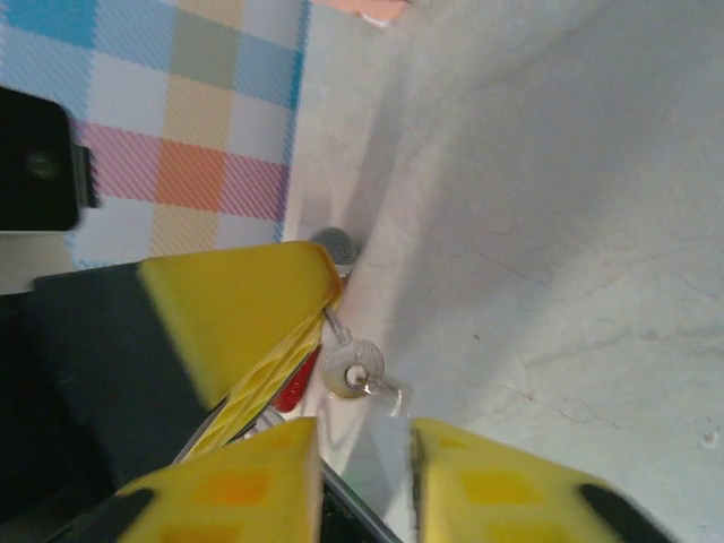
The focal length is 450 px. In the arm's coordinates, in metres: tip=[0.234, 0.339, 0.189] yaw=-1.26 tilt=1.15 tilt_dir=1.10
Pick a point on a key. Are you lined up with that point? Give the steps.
Key: pixel (353, 371)
Where the gripper would land, going straight down: (723, 408)
Gap right in the picture ≈ -0.010 m
Gap up in the picture ≈ 0.015 m
Picture right, in the arm's axes = (cos(yaw), sin(yaw)) = (cos(-1.26), sin(-1.26)) = (0.306, -0.952)
Picture up, in the arm's axes = (-sin(yaw), cos(yaw)) = (0.952, 0.306)
Move = gap right × picture right + gap up × picture up = -0.010 × (0.306, -0.952) + 0.015 × (0.952, 0.306) = (0.011, 0.014) m
New position = tip + move = (0.234, 0.339) + (0.011, 0.014) = (0.245, 0.353) m
Distance to move = √(0.011² + 0.014²) = 0.018 m
Lined up (within 0.02 m)? 0.018 < 0.02, so yes
